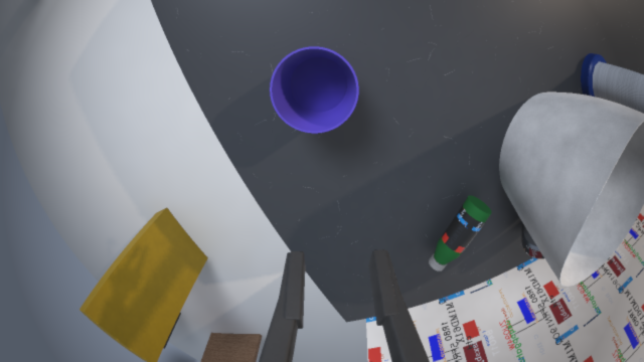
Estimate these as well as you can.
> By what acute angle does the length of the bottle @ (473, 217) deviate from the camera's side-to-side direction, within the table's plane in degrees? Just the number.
73
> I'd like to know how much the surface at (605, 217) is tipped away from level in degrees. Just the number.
87
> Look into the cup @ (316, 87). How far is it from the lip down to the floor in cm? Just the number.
5.6
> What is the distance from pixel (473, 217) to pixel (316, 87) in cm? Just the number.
25.6
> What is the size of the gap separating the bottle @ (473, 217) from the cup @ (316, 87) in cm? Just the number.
20.5
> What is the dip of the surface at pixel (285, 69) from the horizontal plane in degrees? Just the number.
85
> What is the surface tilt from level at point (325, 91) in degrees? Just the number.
0
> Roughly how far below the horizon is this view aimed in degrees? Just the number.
61
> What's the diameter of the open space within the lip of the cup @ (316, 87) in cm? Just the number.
7.3
